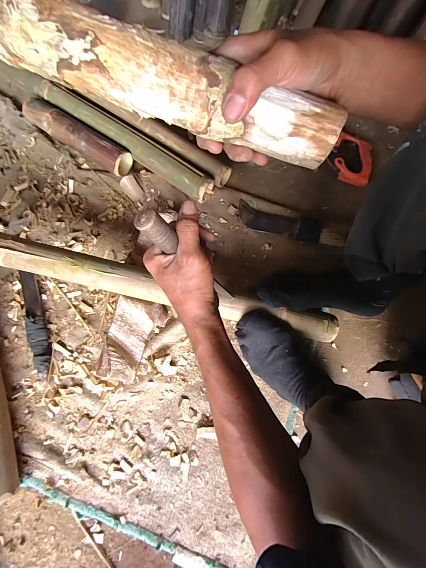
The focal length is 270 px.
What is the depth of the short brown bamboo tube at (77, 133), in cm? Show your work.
Endpoints: (23, 103), (131, 170)
True span ~ 28.2 cm
Span in the image = sqrt((131 - 23)**2 + (170 - 103)**2) = 127 px
Depth = focal length * true span / span in the image = 270 * 28.2 / 127 = 60.0 cm
